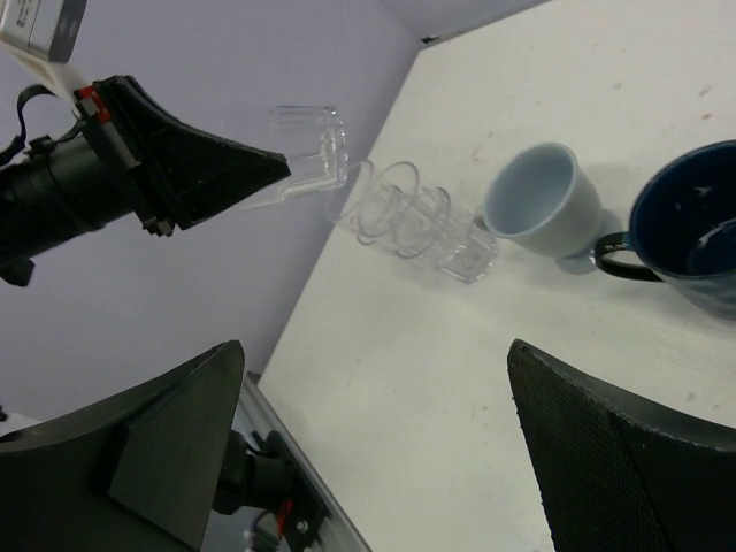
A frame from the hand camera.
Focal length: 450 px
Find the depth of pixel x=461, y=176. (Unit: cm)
about 59.3 centimeters
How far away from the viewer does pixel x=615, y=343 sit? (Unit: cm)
about 35.3 centimeters
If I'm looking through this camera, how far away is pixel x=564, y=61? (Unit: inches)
about 20.7 inches
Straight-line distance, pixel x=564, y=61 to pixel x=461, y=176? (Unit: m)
about 0.176 meters
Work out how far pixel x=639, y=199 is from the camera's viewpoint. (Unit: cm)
about 29.2 centimeters
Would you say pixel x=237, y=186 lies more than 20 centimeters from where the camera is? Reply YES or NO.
YES
